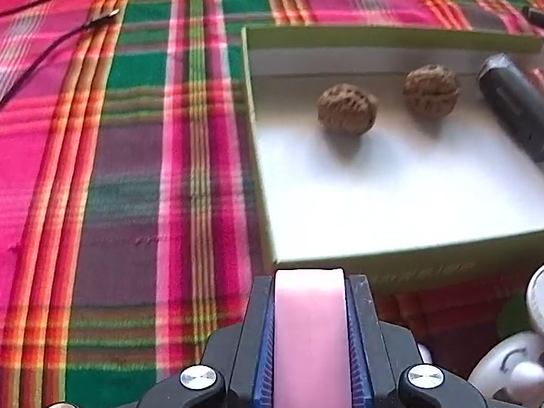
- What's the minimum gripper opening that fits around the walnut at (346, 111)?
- 1.2 in
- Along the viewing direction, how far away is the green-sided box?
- 8.3 in
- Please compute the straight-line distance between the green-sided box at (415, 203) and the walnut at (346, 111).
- 2.2 in
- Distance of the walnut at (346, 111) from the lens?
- 8.6 in
